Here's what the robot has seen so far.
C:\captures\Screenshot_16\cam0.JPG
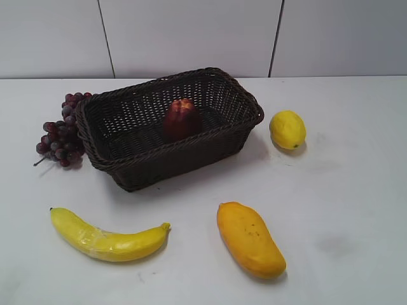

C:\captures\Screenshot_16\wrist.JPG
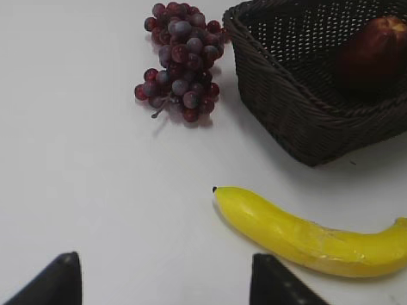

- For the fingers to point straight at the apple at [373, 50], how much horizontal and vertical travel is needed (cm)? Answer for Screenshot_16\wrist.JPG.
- right by 22.3 cm and up by 3.2 cm
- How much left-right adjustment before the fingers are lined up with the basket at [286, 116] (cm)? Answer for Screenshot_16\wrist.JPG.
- right by 11.8 cm
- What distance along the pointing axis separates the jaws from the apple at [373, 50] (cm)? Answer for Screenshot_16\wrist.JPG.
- 36.7 cm
